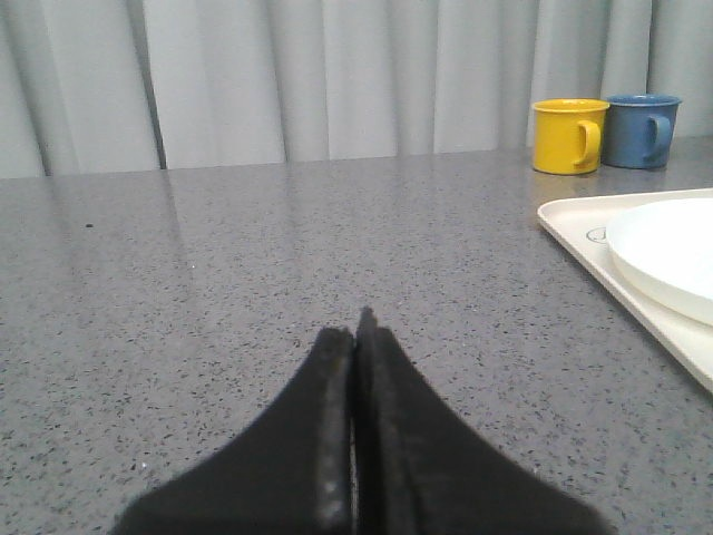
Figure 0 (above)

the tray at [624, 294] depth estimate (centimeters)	31
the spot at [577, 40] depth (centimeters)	67
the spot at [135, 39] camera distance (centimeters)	67
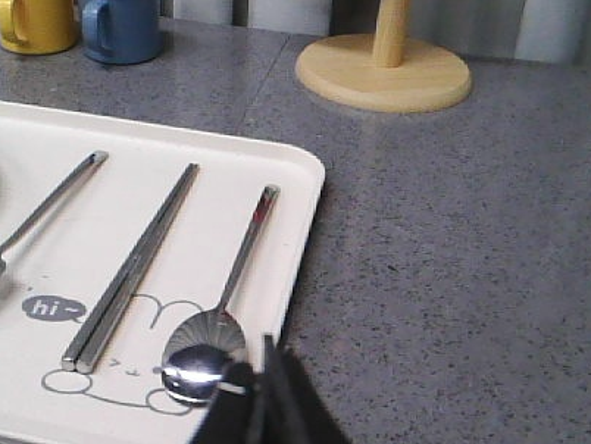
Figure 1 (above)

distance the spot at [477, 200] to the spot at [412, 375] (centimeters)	17
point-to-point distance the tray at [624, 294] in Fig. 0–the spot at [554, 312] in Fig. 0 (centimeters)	4
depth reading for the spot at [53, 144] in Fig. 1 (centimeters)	48
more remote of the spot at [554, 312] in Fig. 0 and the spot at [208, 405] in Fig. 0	spot at [554, 312] in Fig. 0
